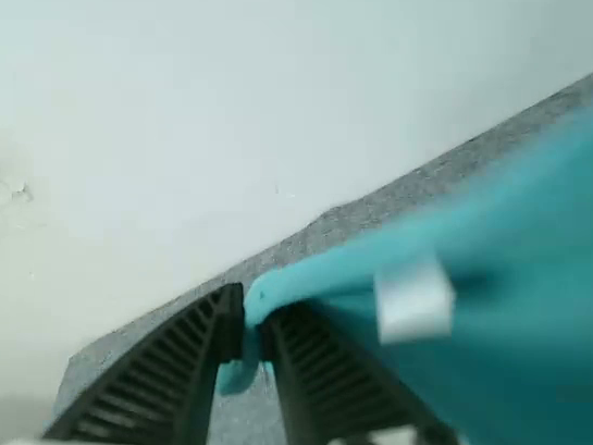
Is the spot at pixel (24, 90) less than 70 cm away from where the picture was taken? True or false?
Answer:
True.
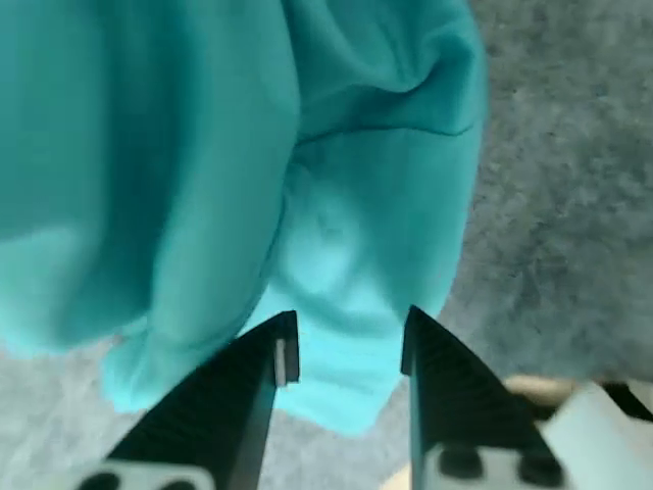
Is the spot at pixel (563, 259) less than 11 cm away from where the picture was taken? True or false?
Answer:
False.
